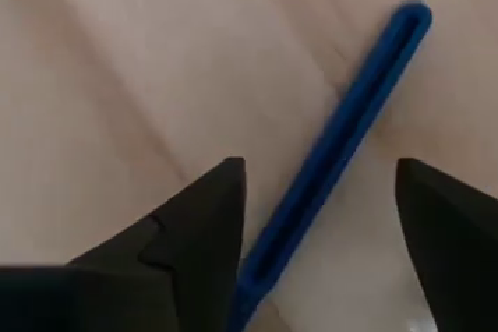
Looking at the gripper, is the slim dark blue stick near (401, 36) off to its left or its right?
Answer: Right
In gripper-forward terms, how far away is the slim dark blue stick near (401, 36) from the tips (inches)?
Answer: About 1 in
